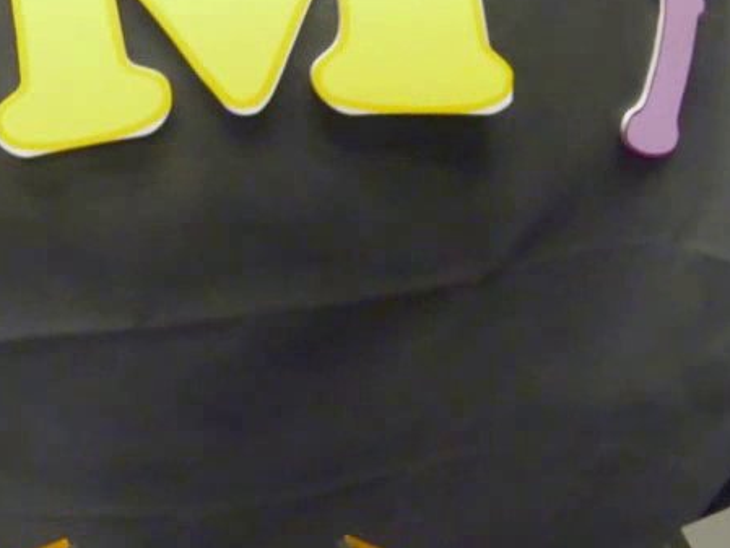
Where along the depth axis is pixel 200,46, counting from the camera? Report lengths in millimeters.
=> 290 mm
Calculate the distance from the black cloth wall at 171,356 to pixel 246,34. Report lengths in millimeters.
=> 290 mm
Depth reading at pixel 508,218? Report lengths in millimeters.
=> 445 mm
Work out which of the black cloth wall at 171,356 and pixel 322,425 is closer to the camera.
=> The black cloth wall at 171,356
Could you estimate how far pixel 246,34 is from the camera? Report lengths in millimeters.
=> 295 mm
